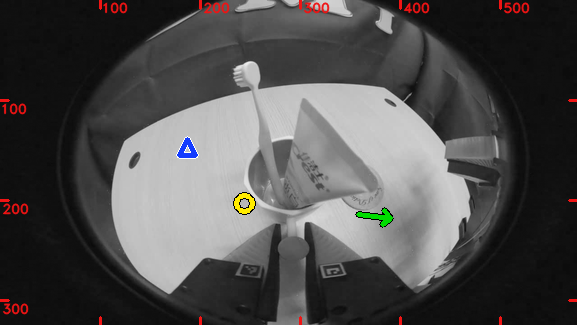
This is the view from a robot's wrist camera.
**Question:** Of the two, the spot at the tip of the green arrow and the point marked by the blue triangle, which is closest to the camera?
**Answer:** spot at the tip of the green arrow

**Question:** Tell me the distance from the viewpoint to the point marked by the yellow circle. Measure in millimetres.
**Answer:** 199

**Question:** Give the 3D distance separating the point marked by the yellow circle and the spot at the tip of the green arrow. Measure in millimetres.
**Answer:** 244

